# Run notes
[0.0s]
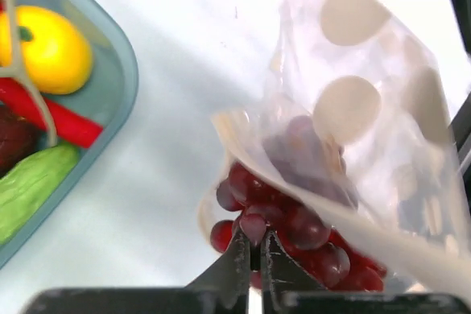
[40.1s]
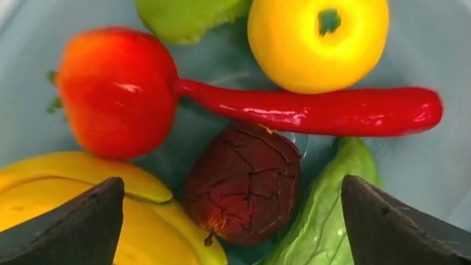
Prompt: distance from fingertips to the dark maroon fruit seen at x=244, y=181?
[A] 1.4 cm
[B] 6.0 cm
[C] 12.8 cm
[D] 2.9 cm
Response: [B] 6.0 cm

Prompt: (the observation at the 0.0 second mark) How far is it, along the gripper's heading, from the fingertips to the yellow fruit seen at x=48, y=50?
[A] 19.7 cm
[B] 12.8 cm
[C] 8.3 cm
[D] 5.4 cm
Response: [A] 19.7 cm

